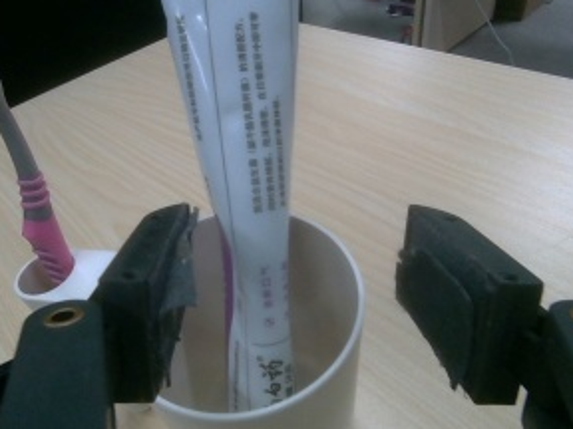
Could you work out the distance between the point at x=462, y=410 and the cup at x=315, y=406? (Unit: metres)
0.114
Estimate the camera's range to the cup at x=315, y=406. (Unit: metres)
0.113
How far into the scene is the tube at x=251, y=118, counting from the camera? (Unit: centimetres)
11.6
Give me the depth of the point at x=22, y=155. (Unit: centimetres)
12.8
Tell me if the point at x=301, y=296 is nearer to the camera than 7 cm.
No
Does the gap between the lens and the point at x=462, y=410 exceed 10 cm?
Yes
